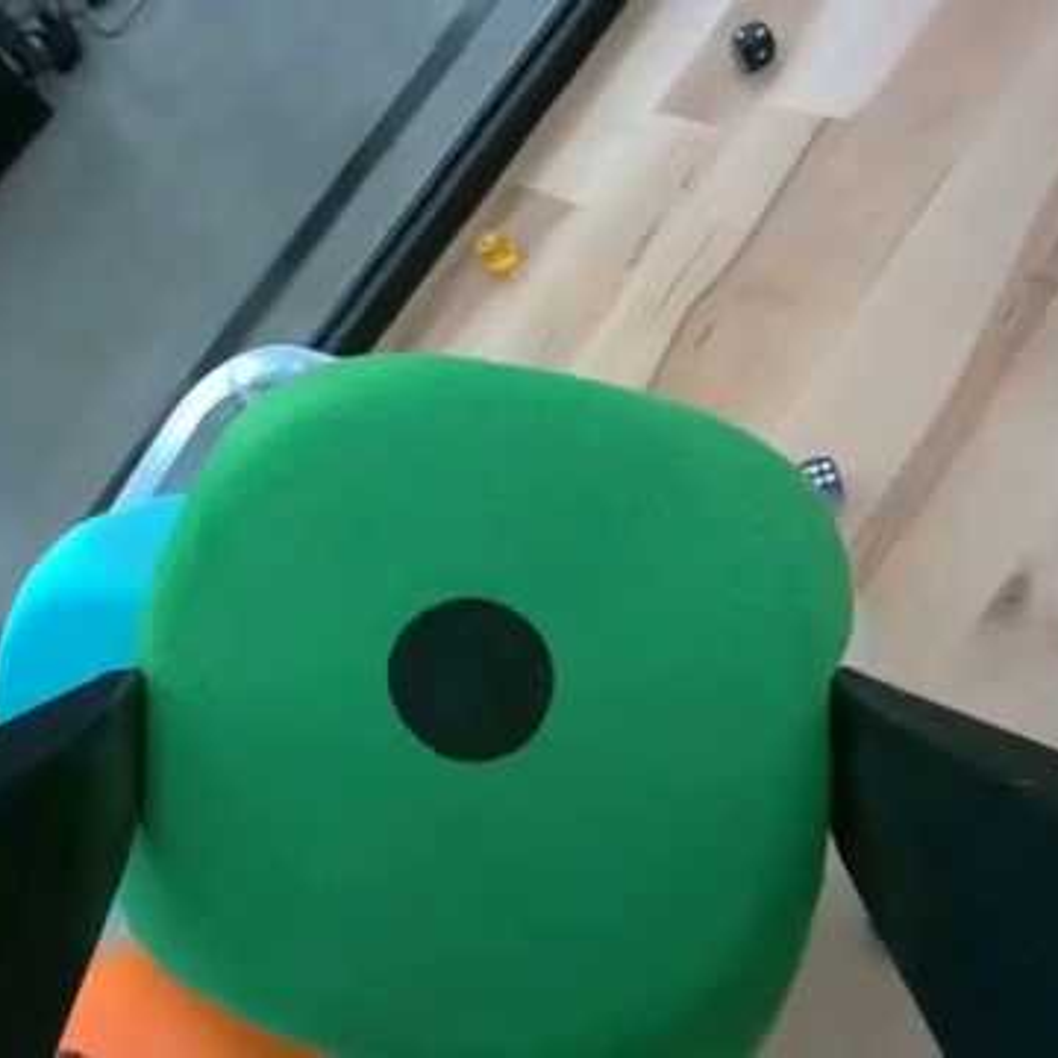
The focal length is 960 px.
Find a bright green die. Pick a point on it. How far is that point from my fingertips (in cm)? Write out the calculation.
Where the fingertips would meet: at (484, 704), depth: about 11.0 cm
Bright green die: at (492, 677), depth: about 9.8 cm
Ahead = object depth - fingertip depth = 9.8 - 11.0 = -1.2 cm
Right of the fingertips: about 0.0 cm
Down from the fingertips: about -0.5 cm
Distance = sqrt(ahead^2 + right^2 + down^2) = sqrt((-1.2)^2 + 0.0^2 + (-0.5)^2) = 1.3 cm
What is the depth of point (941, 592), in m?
0.295
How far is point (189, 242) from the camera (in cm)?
205.3
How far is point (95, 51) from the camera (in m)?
2.616
